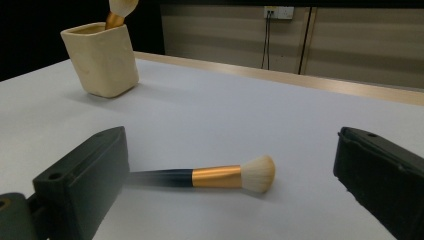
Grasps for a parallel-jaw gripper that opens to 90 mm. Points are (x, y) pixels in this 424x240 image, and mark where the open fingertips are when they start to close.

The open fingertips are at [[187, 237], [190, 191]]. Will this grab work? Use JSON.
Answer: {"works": false, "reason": "misses"}

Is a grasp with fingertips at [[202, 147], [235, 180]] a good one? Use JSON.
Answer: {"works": false, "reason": "finger_hits_object"}

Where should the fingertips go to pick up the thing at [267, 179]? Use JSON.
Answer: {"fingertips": [[216, 161], [244, 205]]}

